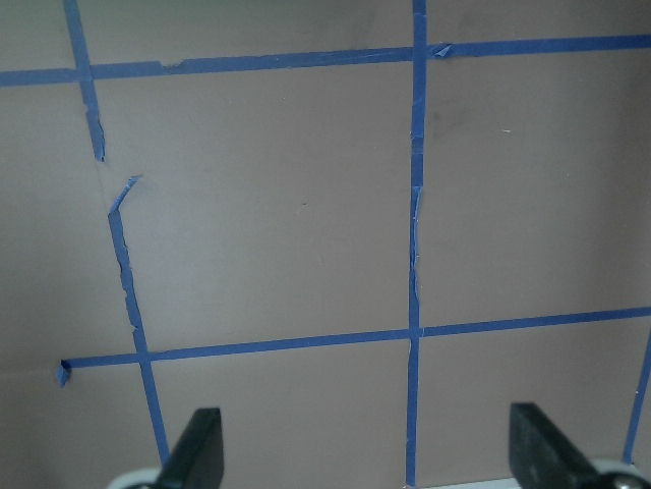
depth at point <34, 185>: 357mm
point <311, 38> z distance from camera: 338mm
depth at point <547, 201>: 397mm
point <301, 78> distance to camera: 347mm
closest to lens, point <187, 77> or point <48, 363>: point <187, 77>
